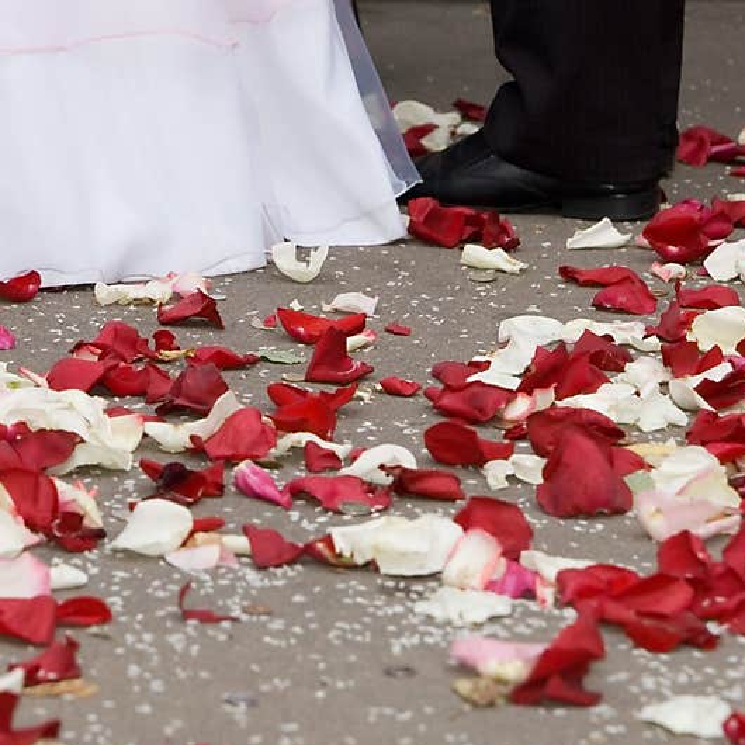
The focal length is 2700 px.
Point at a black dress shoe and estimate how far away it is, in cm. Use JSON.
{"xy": [525, 187], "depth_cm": 300.2}
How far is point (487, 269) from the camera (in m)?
2.789
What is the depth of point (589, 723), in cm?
195.9
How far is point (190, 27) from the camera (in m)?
2.752
